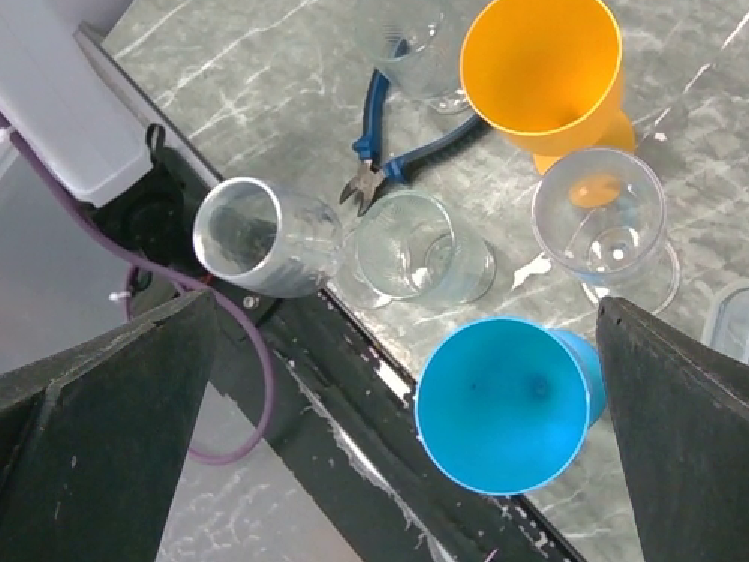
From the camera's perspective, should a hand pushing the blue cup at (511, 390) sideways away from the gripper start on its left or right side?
Left.
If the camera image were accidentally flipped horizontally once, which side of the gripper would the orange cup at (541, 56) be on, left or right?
Left.
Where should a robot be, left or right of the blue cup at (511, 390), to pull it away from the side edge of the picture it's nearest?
Left.
